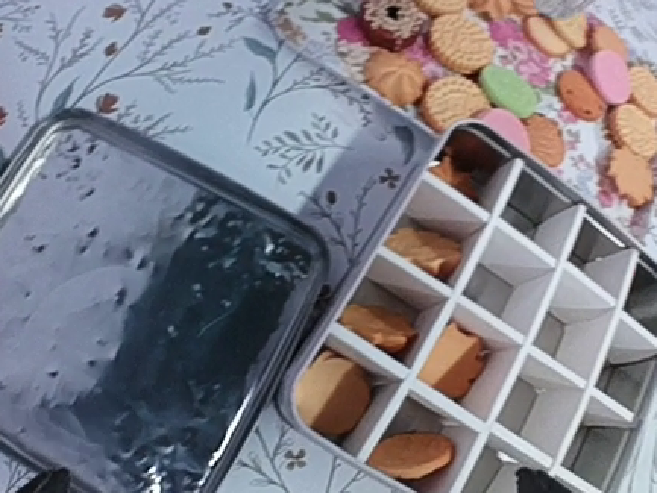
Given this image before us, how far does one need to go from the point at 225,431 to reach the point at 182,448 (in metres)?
0.02

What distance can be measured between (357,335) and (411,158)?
0.13 meters

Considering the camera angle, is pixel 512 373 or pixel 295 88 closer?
pixel 512 373

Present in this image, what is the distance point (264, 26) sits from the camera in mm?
319

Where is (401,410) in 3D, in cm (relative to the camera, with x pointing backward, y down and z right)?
(-26.4, 8.7, 3.9)

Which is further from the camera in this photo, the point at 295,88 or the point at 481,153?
the point at 295,88

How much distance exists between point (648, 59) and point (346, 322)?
388 millimetres

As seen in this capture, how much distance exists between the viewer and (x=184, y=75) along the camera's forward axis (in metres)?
0.30

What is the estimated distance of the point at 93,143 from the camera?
10.68 inches

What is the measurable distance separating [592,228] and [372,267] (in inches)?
5.42

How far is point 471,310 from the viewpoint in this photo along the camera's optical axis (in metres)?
0.24

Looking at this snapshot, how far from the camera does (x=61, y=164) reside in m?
0.26

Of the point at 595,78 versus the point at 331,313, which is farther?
the point at 595,78

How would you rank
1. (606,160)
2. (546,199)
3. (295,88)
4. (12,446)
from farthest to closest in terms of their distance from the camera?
(606,160) → (295,88) → (546,199) → (12,446)

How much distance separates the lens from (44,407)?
22.8cm

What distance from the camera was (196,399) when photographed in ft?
0.81

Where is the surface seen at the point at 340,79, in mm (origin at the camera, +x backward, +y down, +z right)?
(-315, -105, 8)

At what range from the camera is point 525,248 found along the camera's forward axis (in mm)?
254

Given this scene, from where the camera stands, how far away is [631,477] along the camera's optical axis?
11.18 inches

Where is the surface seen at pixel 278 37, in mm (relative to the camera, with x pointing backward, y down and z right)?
(-318, -137, -31)

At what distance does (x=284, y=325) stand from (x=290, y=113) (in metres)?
0.13

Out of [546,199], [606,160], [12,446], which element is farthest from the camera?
[606,160]

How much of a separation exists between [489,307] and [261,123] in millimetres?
171
